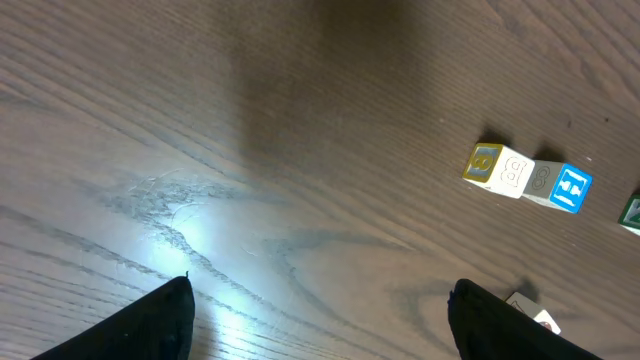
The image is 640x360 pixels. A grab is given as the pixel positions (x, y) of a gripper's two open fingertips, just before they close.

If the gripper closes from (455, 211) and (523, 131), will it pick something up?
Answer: Yes

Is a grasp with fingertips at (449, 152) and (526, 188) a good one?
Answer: Yes

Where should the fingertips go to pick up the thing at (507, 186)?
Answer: [[480, 134], [495, 202]]

